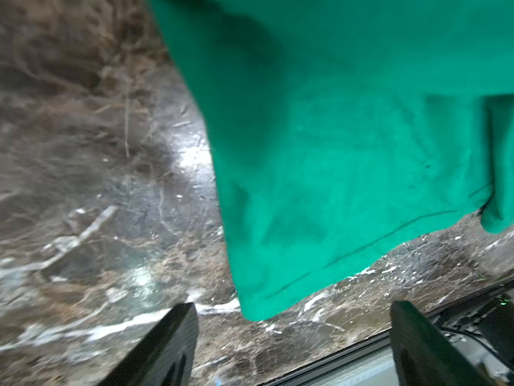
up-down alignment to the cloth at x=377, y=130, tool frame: Up: 48 mm.
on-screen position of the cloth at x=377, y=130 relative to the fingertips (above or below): Above.
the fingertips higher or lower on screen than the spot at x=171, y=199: Lower.
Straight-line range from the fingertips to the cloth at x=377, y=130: 82 mm.
